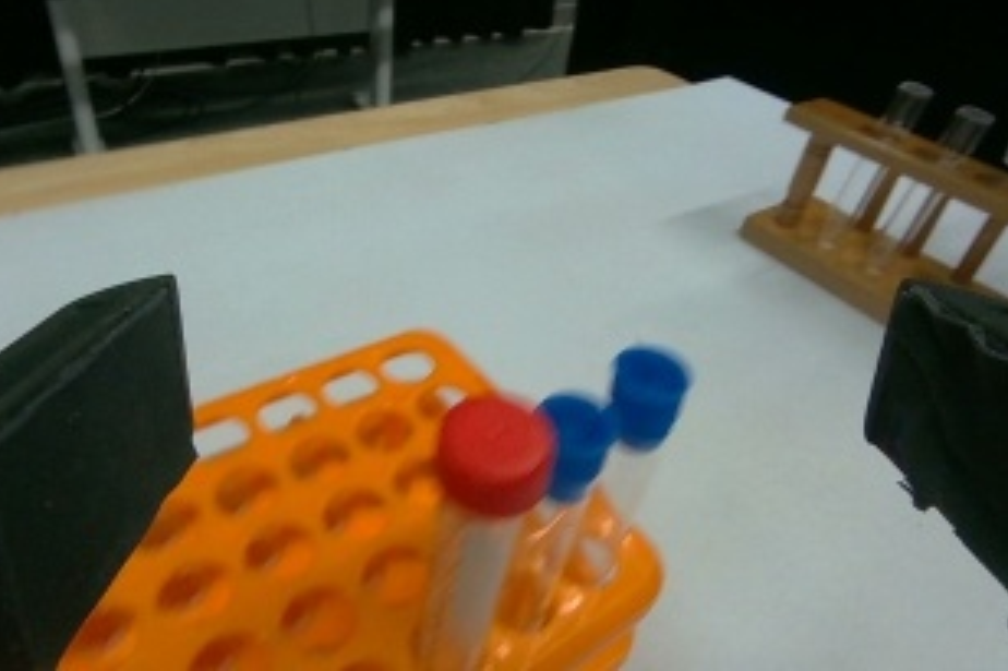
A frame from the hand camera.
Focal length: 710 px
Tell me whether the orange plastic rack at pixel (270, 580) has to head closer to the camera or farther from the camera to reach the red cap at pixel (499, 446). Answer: closer
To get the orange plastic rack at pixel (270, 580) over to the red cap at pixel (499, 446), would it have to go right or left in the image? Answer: right
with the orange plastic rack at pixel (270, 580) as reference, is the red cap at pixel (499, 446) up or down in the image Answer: up
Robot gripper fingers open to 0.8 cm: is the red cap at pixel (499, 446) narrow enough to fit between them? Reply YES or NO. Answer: NO
